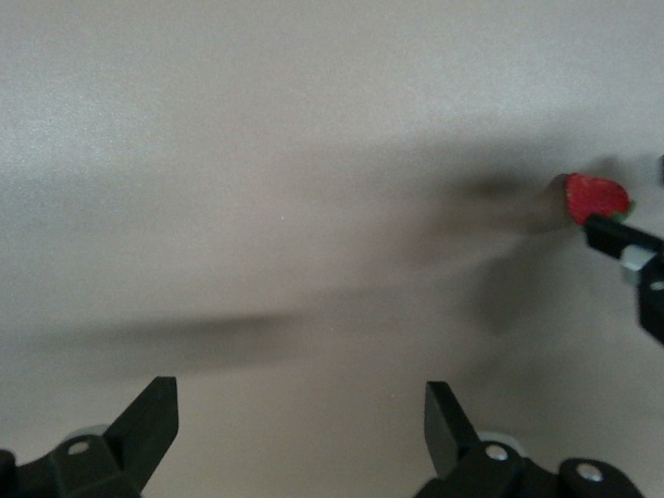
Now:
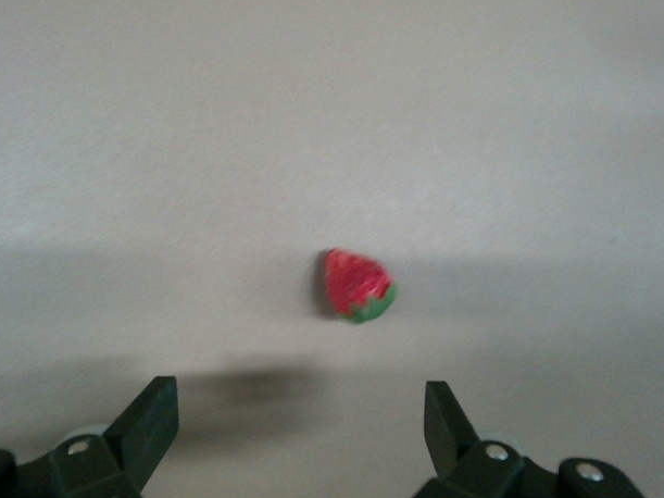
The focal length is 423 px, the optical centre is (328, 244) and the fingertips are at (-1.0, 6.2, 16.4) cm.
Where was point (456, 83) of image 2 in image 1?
out of view
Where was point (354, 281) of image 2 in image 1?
[599, 200]
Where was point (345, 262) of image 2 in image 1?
[587, 185]
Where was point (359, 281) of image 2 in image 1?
[603, 200]
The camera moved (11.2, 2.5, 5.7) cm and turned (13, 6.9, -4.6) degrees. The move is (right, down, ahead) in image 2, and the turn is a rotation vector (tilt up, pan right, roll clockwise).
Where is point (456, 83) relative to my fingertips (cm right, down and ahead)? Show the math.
In image 1: out of view, so can't triangulate
Depth ≈ 22.1 cm
Right of the camera = (x - centre x) × depth / focal length = (456 - 328) × 22.1 / 423 = 6.7 cm
Down from the camera = (y - centre y) × depth / focal length = (83 - 244) × 22.1 / 423 = -8.4 cm
From the fingertips = (right, down, depth) - fingertips = (6.7, -8.4, 22.1) - (-1.0, 6.2, 16.4) = (7.7, -14.6, 5.7) cm
If I closed now, would that point be between the fingertips? no
